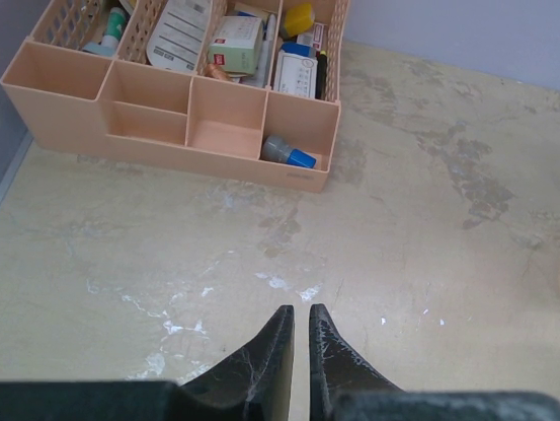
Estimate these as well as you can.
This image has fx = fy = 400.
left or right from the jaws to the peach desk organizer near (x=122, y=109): Left.
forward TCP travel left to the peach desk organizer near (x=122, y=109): 311 mm.
